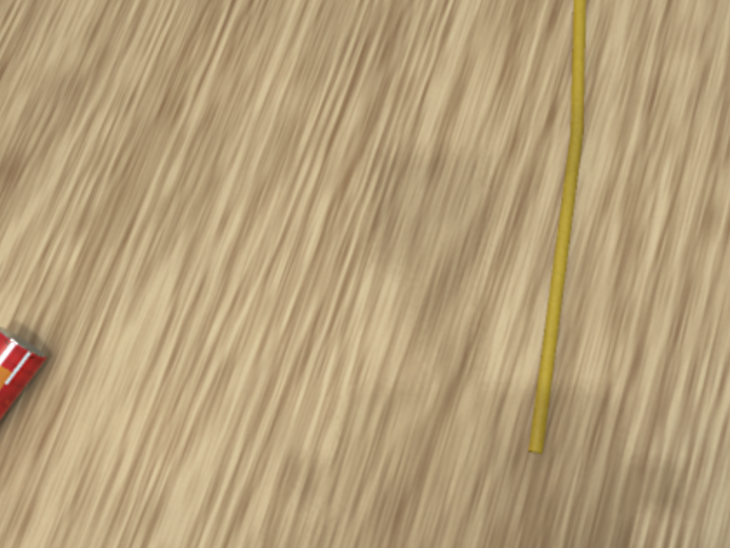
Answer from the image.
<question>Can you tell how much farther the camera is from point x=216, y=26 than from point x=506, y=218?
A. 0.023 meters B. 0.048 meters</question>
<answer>B</answer>
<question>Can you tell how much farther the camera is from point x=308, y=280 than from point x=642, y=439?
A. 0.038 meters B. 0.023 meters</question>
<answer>A</answer>
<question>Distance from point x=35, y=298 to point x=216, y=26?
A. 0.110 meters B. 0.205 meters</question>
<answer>A</answer>
